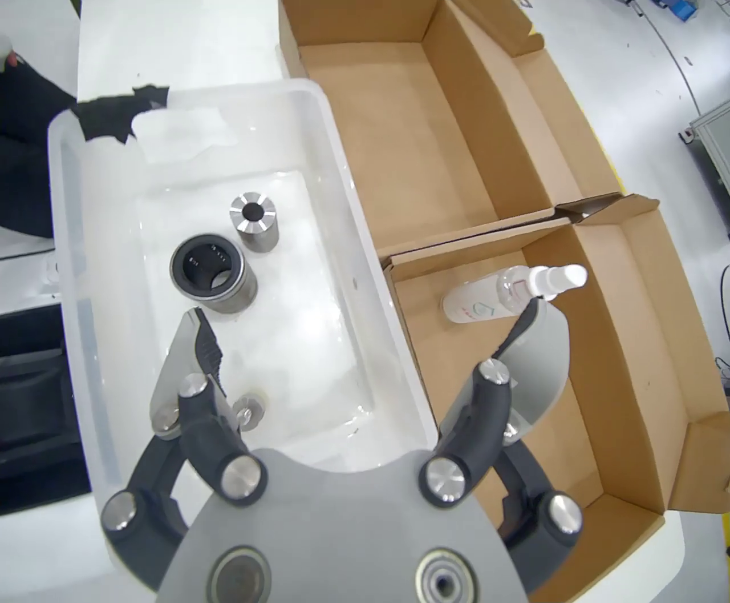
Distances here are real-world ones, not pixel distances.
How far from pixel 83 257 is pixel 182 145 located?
0.12 m

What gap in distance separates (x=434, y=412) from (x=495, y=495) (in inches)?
4.26

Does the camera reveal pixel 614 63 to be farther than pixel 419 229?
Yes

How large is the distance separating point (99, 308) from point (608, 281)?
0.46 meters

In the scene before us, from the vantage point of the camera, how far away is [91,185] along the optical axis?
199 millimetres

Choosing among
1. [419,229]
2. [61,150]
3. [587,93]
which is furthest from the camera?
[587,93]

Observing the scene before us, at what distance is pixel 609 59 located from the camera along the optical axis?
167.4 cm

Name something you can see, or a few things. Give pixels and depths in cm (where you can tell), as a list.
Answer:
- small metal tube [255,222]: 22.7 cm
- black ring [211,277]
- small spray bottle [502,294]: 21.0 cm

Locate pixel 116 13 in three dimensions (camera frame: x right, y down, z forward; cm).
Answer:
(-30.2, -35.1, 30.2)

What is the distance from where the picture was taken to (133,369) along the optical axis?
218 millimetres

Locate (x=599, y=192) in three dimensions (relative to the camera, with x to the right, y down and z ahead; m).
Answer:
(0.375, -0.152, 0.394)

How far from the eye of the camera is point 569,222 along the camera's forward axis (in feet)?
0.89

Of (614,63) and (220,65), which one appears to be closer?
(220,65)

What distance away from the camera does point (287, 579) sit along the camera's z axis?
0.04 metres

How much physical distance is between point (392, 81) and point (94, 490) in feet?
1.57

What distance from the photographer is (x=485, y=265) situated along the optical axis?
0.32 metres

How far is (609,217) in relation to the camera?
304mm

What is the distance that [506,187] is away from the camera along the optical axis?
1.038ft
